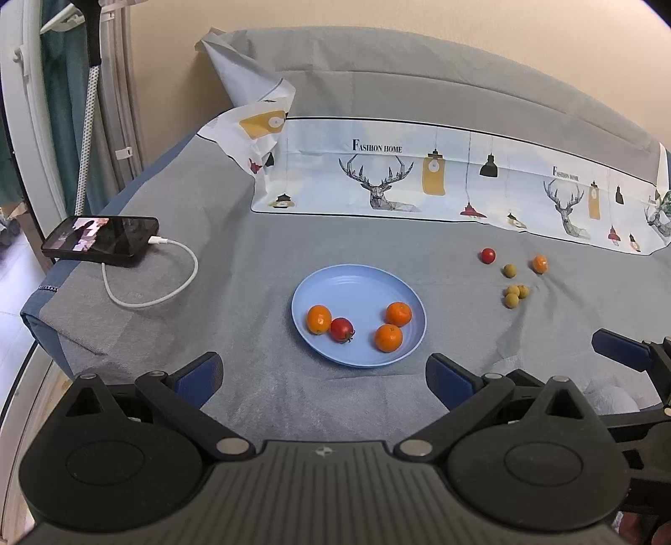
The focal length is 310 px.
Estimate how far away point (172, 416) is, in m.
0.067
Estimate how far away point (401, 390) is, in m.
0.368
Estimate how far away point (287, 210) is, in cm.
67.3
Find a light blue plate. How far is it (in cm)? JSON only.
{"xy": [357, 294], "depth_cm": 48.7}
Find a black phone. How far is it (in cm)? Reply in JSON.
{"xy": [101, 239], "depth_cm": 28.4}
